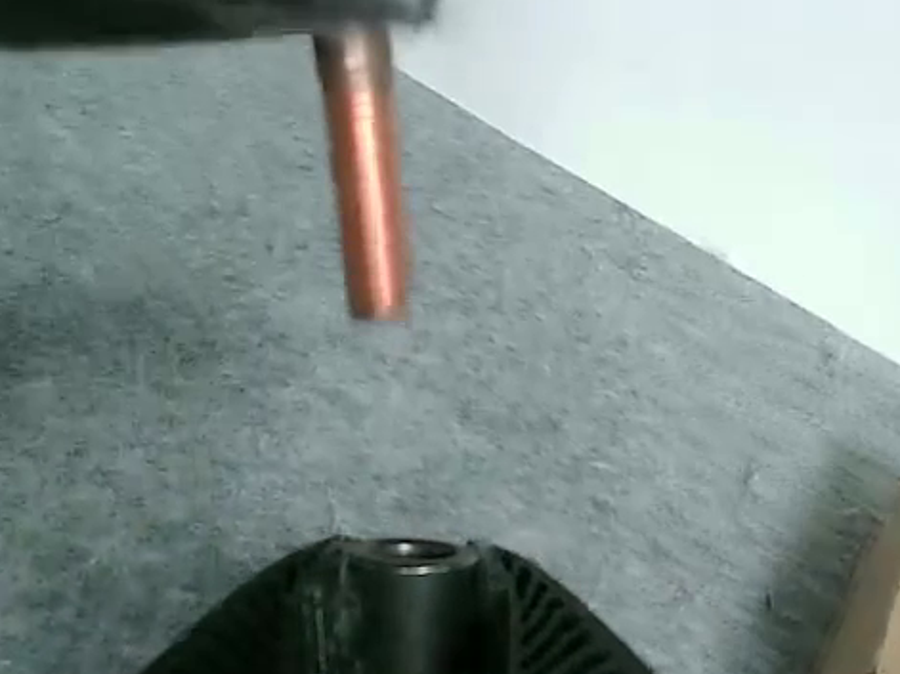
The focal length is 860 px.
Let me know the length of the copper bolt at (352, 58). Approximately 0.033 meters.
What is the distance between the camera and the copper bolt at (352, 58)? Approximately 0.097 meters.
